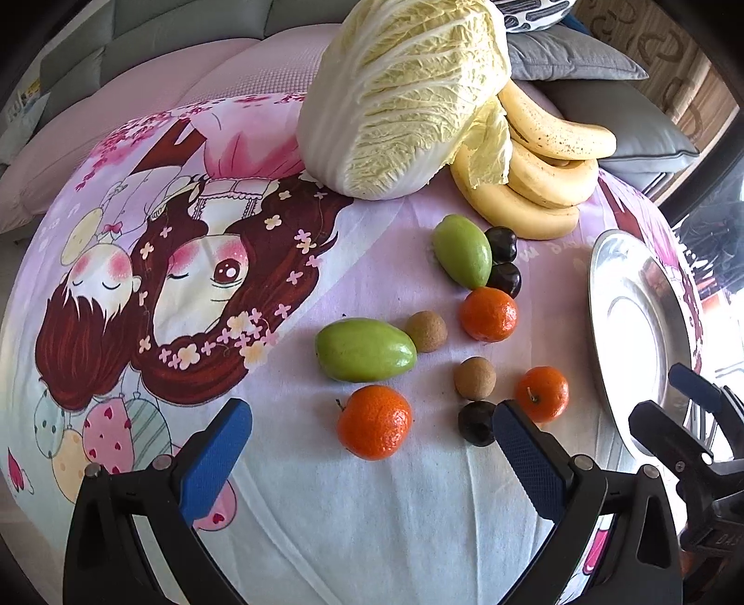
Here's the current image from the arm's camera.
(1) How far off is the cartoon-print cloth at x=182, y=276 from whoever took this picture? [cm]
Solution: approximately 17.5 centimetres
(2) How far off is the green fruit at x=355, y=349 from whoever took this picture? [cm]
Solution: approximately 14.6 centimetres
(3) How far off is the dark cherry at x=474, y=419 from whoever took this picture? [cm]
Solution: approximately 15.2 centimetres
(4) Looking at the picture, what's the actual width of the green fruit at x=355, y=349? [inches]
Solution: approximately 1.3 inches
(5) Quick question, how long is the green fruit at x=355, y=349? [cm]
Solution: approximately 5.4 centimetres
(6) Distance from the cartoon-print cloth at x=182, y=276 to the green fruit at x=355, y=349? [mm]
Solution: approximately 142 millimetres
